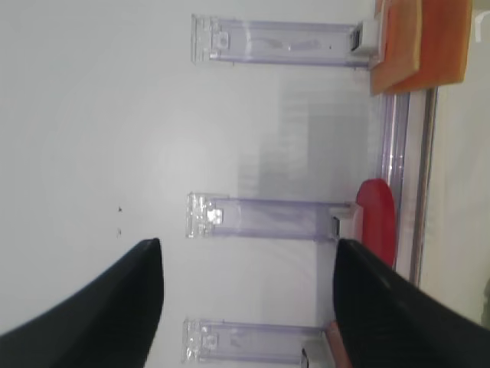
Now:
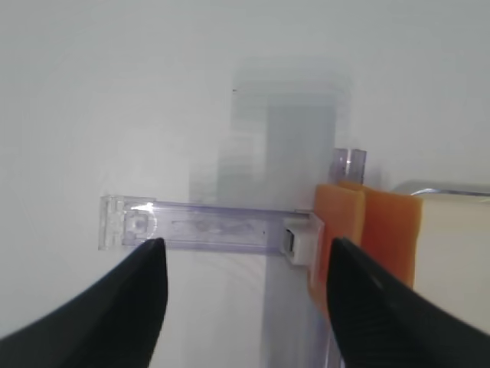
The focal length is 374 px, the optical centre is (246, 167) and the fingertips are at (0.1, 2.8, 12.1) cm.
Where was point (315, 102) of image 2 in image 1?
out of view
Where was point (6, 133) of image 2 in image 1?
out of view
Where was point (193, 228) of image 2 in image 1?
[267, 45]
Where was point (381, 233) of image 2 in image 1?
out of view
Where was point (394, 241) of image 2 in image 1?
out of view
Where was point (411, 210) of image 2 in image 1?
out of view
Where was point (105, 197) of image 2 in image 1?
[194, 15]
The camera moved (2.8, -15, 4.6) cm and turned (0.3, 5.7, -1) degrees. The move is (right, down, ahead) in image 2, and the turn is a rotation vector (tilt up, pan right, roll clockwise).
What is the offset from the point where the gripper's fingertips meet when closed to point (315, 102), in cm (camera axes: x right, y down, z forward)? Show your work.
In image 1: out of view, so can't triangulate
Estimated depth ≈ 27.6 cm
Right of the camera = (x − centre x) × depth / focal length = (315 − 246) × 27.6 / 374 = 5.1 cm
Down from the camera = (y − centre y) × depth / focal length = (102 − 167) × 27.6 / 374 = -4.8 cm
From the fingertips = (right, down, depth) − fingertips = (5.1, -4.8, 27.6) − (0.1, 2.8, 12.1) = (5.0, -7.6, 15.5) cm
If I closed now, would that point be between the fingertips? no
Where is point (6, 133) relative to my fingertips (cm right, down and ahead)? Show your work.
In image 1: out of view, so can't triangulate
Estimated depth ≈ 26.4 cm
Right of the camera ≈ -16.7 cm
Down from the camera ≈ -2.4 cm
From the fingertips = (right, down, depth) − fingertips = (-16.7, -2.4, 26.4) − (0.1, 2.8, 12.1) = (-16.8, -5.2, 14.3) cm
If I closed now, would that point be between the fingertips? no
